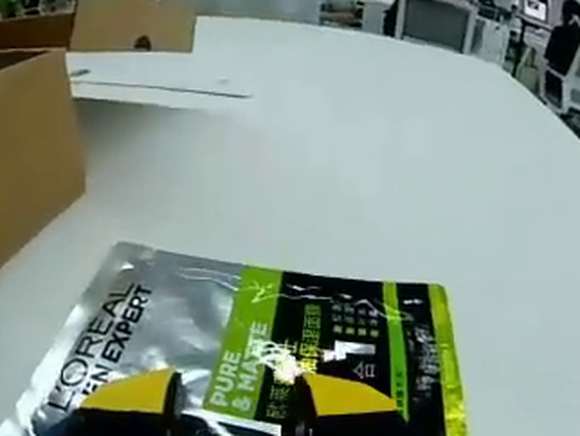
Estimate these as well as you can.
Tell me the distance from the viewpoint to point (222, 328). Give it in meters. Point (222, 328) sits about 0.148 m away.
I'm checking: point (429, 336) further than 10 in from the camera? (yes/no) no
